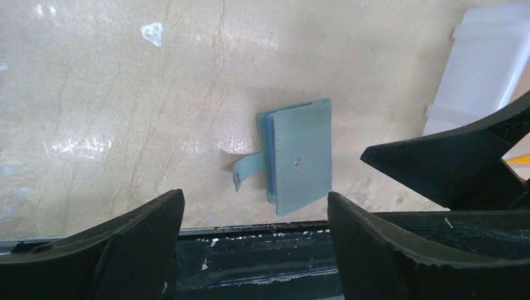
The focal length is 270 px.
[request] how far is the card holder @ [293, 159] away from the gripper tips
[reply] 10.9 cm
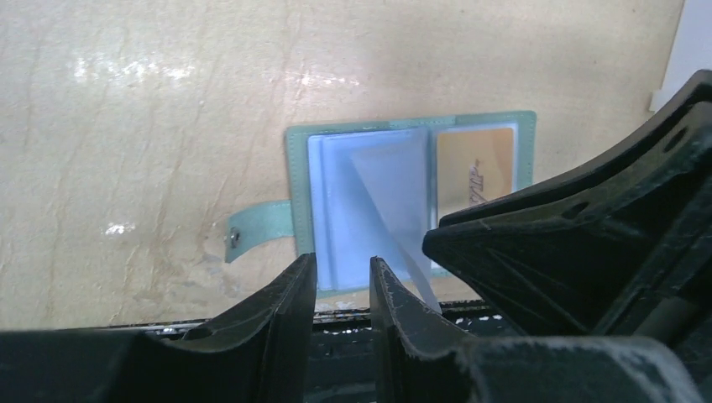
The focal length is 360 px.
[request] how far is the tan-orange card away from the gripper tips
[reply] 12.6 cm
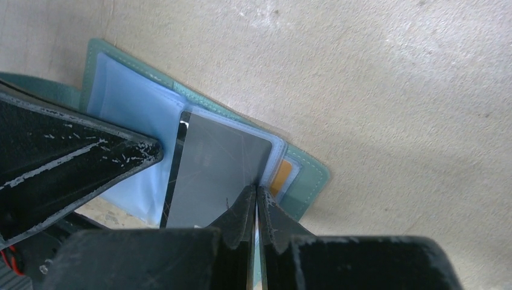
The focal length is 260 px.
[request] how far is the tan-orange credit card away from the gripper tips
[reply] 2.2 cm
